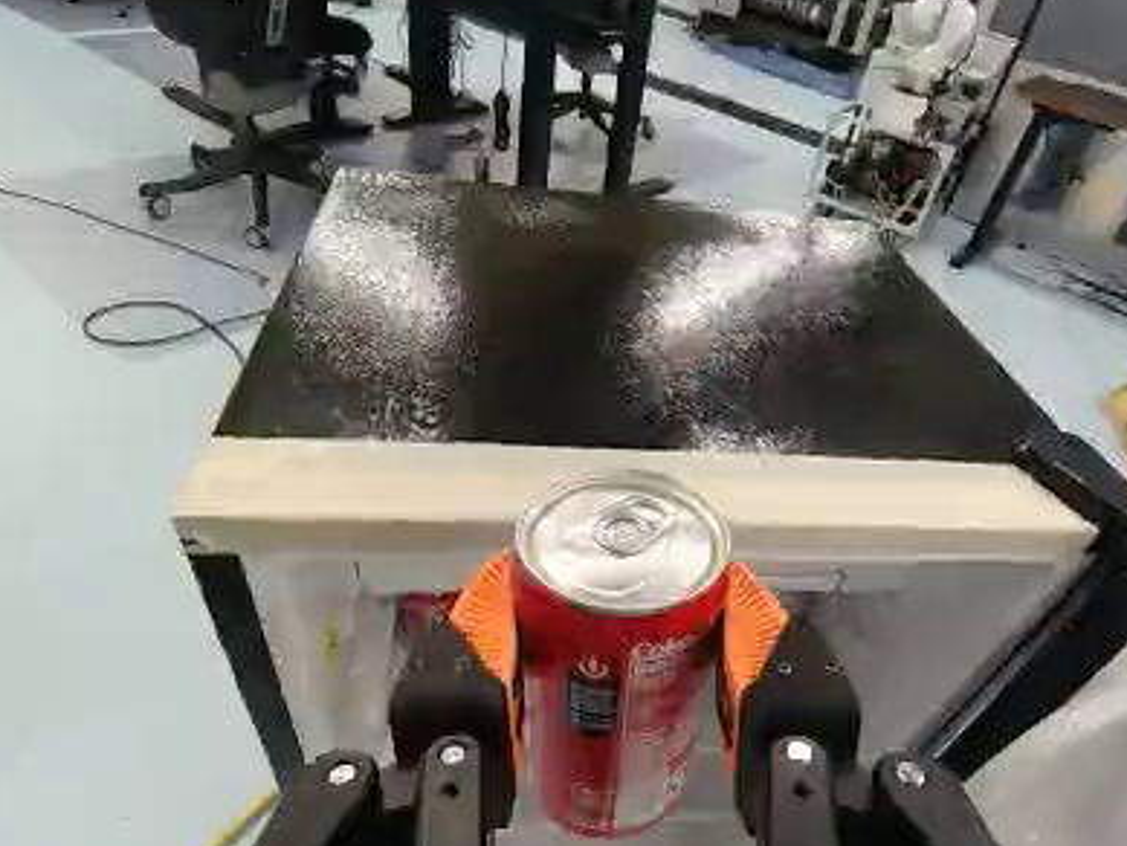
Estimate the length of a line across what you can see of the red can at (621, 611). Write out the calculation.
Real size ≈ 8.4 cm
Edges: (621, 476), (621, 832)
Apparent size = 832 - 476 = 356 px
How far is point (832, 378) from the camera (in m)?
0.423
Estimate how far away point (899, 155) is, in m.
2.666
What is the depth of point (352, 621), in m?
0.455
